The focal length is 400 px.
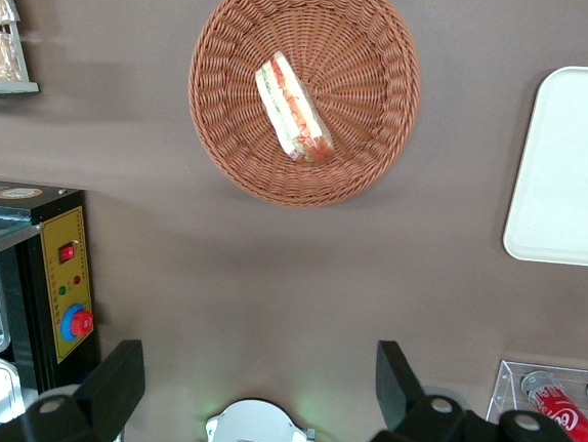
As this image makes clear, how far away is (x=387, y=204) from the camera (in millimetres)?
587

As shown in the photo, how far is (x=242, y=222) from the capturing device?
622 mm

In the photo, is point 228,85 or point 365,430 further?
point 365,430

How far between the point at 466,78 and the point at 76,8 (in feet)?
1.789

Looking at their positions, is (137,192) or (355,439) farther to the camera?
(355,439)

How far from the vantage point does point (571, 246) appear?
1.880ft

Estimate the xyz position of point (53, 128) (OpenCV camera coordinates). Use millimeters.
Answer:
(-372, -143, 609)

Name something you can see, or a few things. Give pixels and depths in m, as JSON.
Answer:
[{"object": "round reddish-brown wicker basket", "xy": [372, 142], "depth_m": 0.547}, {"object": "sandwich", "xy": [293, 109], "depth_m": 0.467}, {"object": "red button", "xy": [67, 252], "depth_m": 0.598}, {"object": "cream tray", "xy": [573, 172], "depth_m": 0.542}]

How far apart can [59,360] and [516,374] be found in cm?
72.7

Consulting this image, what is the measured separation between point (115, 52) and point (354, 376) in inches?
25.08

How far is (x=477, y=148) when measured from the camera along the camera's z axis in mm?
548

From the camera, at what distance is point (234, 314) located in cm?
67.5

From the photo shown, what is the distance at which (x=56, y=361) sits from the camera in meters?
0.602

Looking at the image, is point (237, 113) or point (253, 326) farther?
point (253, 326)

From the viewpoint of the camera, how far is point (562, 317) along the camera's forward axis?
61.0 centimetres

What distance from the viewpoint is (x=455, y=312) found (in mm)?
628

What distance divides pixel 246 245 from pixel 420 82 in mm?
348

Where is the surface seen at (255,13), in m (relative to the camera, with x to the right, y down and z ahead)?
(-0.050, -0.268, 0.511)
